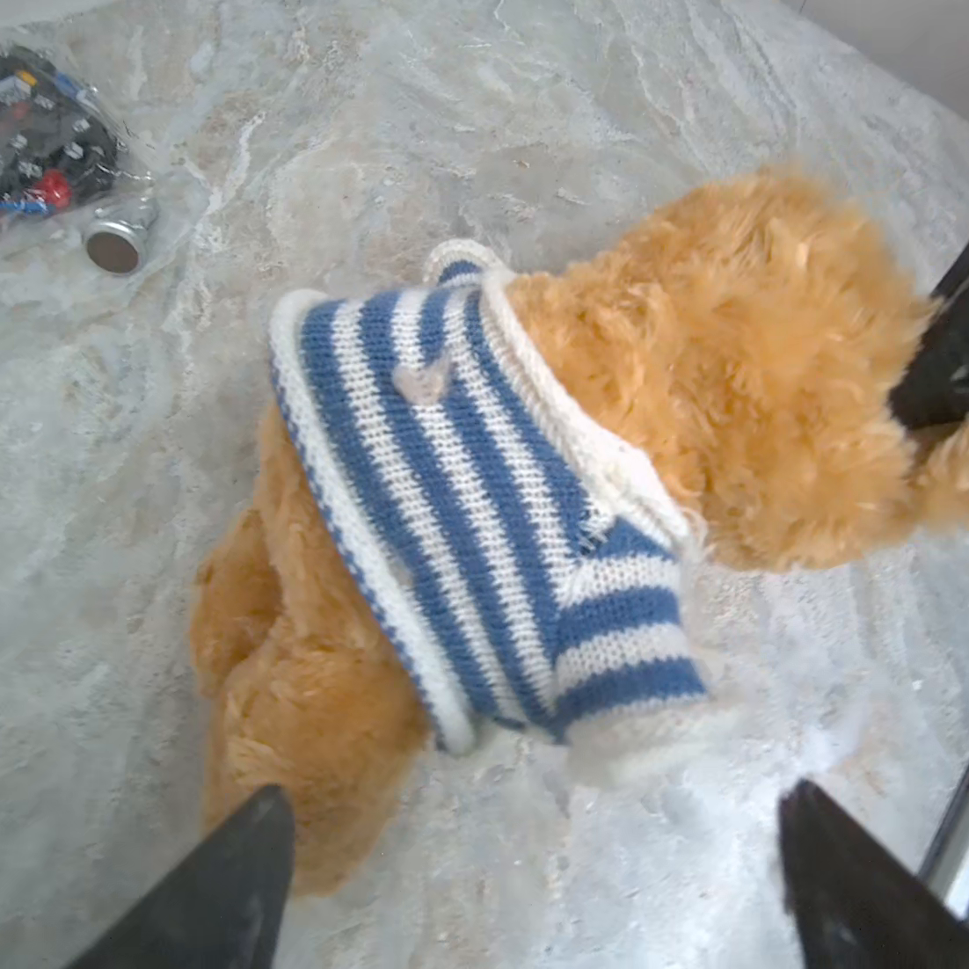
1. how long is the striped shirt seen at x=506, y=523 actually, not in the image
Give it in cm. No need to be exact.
Looks like 11 cm.
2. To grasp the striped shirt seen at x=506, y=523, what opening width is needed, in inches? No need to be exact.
About 3 in across.
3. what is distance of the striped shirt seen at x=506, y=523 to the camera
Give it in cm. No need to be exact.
14 cm from the camera.
